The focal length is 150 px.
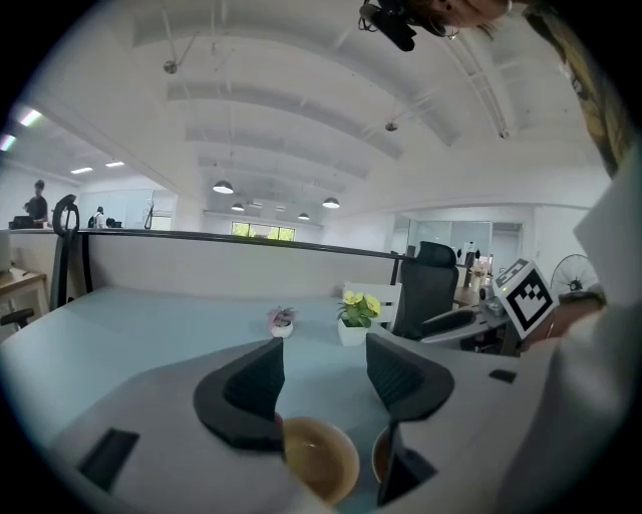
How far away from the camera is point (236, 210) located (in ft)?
16.578

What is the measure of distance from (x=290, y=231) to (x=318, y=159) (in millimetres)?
2800

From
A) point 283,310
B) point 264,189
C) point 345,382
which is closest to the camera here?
point 345,382

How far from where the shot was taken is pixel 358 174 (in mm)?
4279

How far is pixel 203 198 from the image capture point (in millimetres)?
4375

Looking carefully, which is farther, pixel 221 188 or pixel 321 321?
pixel 221 188

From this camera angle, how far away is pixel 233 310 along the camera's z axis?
48.1 cm

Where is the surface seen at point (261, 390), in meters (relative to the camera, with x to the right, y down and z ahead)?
(-0.033, 0.068, 0.060)

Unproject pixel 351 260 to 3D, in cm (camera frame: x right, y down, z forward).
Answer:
(15.4, 1.0, 83.2)

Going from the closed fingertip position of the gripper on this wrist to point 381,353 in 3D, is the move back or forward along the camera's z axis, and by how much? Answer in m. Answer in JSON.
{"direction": "back", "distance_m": 0.036}

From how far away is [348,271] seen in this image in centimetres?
83.2

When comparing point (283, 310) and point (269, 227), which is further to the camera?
point (269, 227)

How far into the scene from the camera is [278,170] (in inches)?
171.77

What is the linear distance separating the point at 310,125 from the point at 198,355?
410.1 cm

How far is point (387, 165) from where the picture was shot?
12.059 feet

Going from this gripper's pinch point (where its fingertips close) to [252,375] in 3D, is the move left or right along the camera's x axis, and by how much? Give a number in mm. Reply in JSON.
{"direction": "left", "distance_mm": 42}

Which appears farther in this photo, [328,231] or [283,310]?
[328,231]

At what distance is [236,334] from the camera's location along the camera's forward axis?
35.7 cm

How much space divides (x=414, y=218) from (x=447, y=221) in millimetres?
1041

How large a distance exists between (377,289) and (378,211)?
379.9cm

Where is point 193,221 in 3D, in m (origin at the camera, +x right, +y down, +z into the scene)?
(-4.439, -1.272, 4.110)

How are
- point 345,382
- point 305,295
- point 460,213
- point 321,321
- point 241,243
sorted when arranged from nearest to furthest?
point 345,382
point 321,321
point 241,243
point 305,295
point 460,213

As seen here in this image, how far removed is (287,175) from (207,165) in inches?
101.32

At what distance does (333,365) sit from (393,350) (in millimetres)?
313

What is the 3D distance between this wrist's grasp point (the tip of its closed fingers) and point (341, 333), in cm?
32.1

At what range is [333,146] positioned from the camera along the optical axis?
3.338 meters

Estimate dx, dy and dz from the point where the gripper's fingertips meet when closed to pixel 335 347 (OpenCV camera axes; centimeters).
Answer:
(2.4, 18.9, 26.5)
